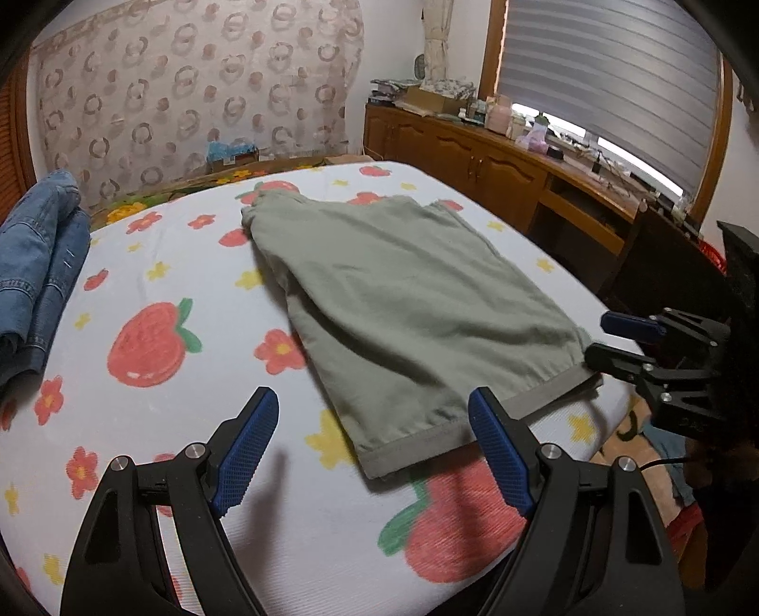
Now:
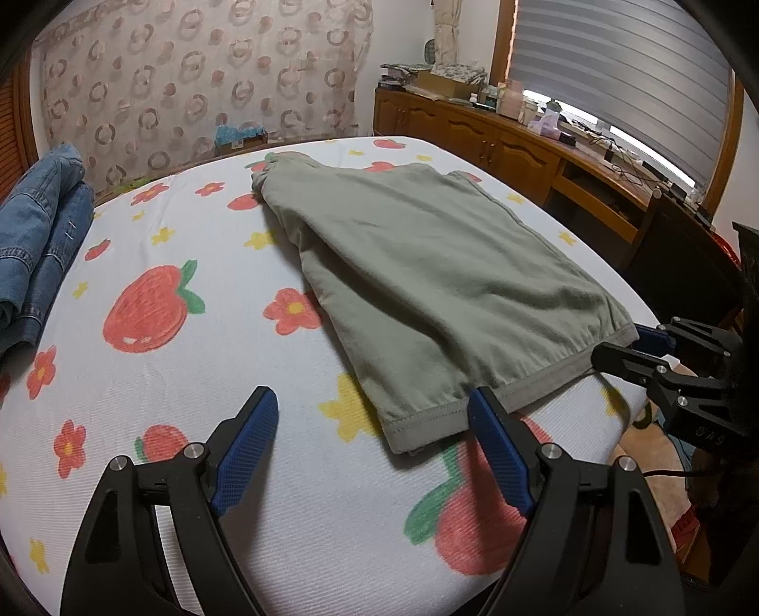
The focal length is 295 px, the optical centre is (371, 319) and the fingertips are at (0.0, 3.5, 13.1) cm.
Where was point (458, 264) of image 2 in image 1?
[431, 305]
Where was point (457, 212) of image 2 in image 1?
[434, 248]
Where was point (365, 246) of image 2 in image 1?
[345, 291]
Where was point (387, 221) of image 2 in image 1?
[367, 262]
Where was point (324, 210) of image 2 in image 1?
[308, 254]
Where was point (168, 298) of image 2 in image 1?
[167, 336]
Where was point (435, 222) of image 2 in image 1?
[412, 261]
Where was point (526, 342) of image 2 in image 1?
[492, 377]
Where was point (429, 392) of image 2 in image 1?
[400, 424]
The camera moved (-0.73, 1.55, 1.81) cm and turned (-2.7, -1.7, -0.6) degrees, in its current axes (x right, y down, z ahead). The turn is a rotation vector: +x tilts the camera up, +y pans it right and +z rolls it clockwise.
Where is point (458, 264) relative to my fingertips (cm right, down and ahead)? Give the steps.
Match in image 1: (431, 305)
Lens distortion: too large to triangulate
Depth by eye: about 16.5 cm
Right of the camera: about 5.1 cm
Down from the camera: about -3.2 cm
From the fingertips = (right, down, depth) - fingertips = (5.1, -3.2, 16.5) - (0.0, 3.5, 13.1) = (5.1, -6.7, 3.4) cm
Is that point where the fingertips would close? no
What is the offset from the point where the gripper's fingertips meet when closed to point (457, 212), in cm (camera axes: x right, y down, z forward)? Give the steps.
Match in image 1: (434, 248)
Lens distortion: too large to triangulate
Depth by eye: about 21.2 cm
Right of the camera: about 6.6 cm
Down from the camera: about -8.3 cm
From the fingertips = (right, down, depth) - fingertips = (6.6, -8.3, 21.2) - (0.0, 3.5, 13.1) = (6.6, -11.8, 8.1) cm
Is that point where the fingertips would close? no
